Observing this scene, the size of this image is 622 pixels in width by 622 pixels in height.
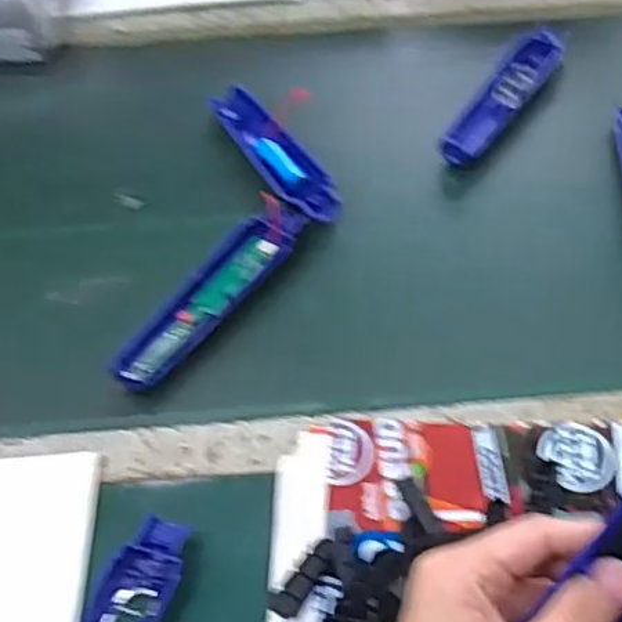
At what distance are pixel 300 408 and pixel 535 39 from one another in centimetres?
38.1

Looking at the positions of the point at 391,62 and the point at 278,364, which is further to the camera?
the point at 391,62

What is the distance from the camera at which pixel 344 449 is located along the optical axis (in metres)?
0.491

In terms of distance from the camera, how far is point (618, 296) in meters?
0.580

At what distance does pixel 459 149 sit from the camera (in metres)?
0.638

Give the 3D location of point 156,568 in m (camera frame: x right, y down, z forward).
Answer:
(-0.085, 0.148, 0.475)

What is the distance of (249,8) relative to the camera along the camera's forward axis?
0.811 m

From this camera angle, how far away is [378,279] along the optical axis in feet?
2.004

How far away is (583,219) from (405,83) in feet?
0.824

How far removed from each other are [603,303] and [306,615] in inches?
12.31

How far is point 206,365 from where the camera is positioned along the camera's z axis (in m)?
0.588

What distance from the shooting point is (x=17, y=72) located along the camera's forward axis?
878 mm

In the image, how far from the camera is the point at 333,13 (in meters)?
0.809

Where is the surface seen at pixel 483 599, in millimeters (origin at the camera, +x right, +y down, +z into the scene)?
(63, 107, 288)

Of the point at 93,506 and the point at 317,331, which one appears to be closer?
the point at 93,506

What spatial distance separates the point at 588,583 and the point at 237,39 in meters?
0.669

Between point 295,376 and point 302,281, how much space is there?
0.069 meters

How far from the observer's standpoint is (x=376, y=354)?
23.44 inches

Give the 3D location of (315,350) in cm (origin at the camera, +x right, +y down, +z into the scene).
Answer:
(0.6, 3.0, 59.5)

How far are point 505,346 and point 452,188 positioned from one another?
14.4 centimetres

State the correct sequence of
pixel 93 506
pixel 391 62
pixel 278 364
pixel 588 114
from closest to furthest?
1. pixel 93 506
2. pixel 278 364
3. pixel 588 114
4. pixel 391 62

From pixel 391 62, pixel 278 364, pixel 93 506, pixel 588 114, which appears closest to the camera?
pixel 93 506
